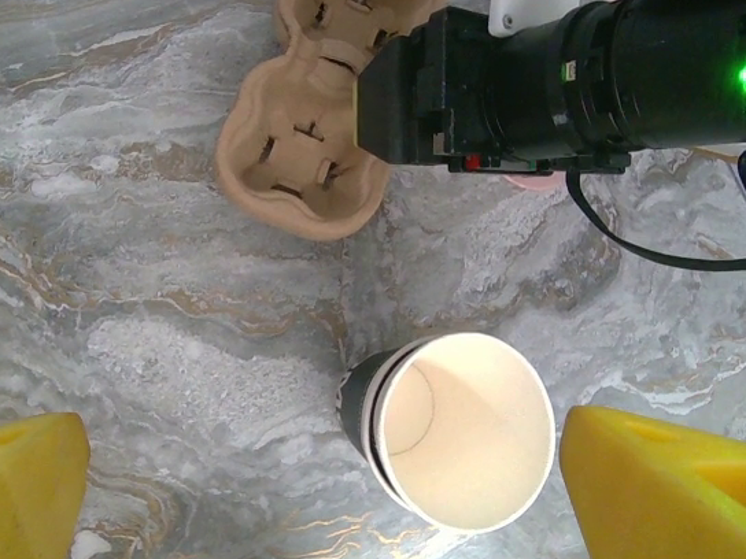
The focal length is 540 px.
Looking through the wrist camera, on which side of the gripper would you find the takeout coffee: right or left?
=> Right
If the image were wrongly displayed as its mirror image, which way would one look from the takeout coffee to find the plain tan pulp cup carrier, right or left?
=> Right
